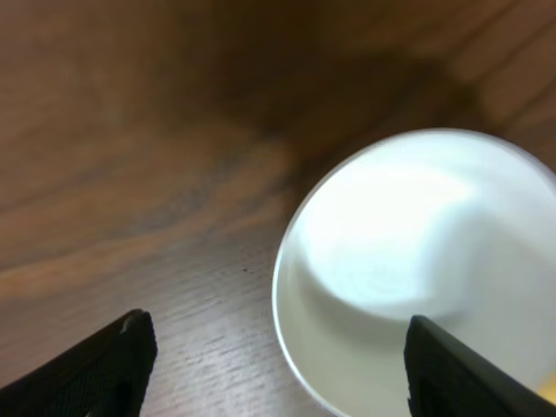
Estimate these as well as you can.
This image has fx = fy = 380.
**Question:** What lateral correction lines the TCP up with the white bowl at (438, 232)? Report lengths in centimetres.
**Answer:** Maybe 8 cm right.

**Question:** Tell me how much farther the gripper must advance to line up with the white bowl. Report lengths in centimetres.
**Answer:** 9 cm more.

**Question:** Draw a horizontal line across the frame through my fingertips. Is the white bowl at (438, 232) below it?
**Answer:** No.

